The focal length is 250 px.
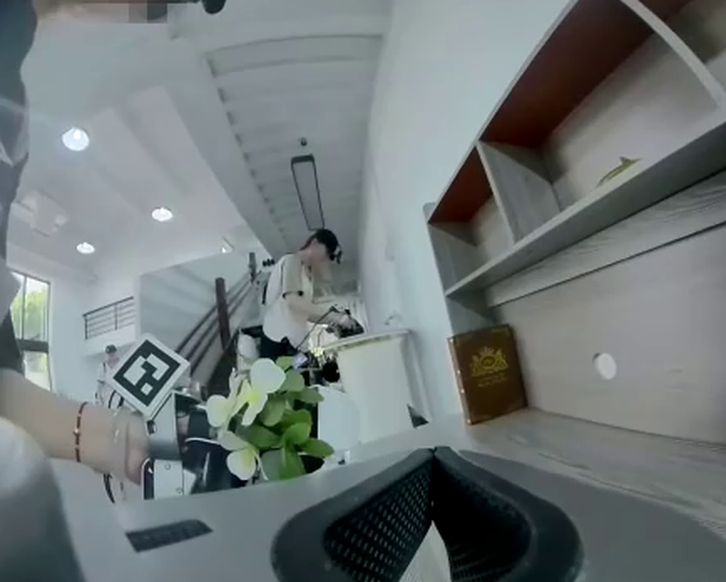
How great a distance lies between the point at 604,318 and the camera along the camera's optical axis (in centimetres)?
28.2

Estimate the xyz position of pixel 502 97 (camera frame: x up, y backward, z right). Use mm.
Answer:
(299, -299, 185)

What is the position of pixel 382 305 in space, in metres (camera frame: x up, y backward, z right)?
(-0.137, -2.488, 0.183)

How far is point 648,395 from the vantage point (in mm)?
197

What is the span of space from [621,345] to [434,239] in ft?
1.654

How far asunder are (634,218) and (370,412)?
3.879ft

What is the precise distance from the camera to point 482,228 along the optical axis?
61.9 centimetres

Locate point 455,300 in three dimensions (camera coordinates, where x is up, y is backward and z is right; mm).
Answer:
(-20, -619, 235)

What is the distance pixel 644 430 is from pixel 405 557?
0.433 meters

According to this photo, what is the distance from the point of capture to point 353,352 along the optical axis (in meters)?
1.211

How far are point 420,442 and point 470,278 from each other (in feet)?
1.263

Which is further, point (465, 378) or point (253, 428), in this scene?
point (465, 378)

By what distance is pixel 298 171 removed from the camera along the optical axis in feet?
6.947

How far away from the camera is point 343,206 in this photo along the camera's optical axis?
3267 mm

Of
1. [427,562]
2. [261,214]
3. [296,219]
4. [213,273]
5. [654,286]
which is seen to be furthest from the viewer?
[213,273]

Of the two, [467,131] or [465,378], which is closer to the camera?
[465,378]

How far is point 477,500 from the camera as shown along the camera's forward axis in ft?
0.198

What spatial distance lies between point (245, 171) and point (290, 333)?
5.685ft

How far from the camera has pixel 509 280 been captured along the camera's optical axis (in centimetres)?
50.8

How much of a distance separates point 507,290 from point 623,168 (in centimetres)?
38.6

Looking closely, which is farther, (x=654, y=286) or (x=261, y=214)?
(x=261, y=214)

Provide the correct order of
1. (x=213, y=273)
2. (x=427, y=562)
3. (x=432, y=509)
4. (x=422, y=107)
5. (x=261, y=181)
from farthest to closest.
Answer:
(x=213, y=273) → (x=261, y=181) → (x=422, y=107) → (x=427, y=562) → (x=432, y=509)

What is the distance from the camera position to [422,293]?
125.4cm
